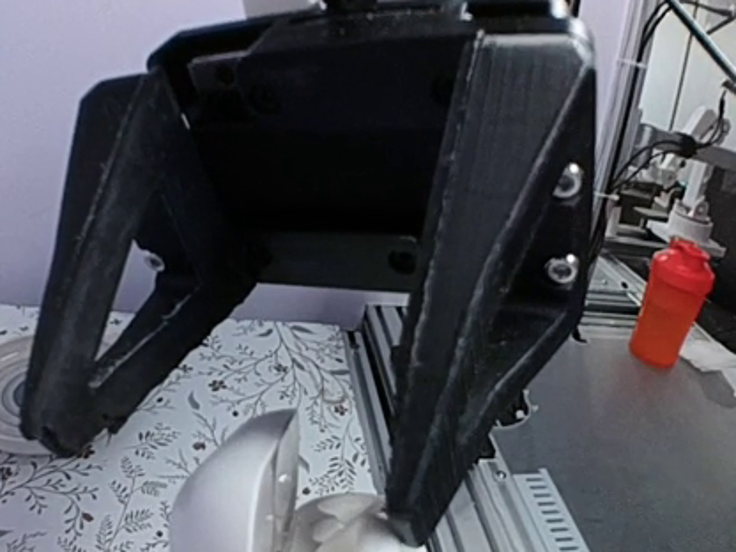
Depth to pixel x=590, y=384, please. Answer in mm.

Roughly 697 mm from the viewpoint.

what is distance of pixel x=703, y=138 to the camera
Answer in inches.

Somewhere near 30 in.

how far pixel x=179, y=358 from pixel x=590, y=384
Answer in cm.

About 66 cm apart.

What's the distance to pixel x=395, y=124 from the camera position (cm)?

Depth: 12 cm.

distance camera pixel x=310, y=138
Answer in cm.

The depth is 13 cm.

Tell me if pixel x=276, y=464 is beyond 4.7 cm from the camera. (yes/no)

yes

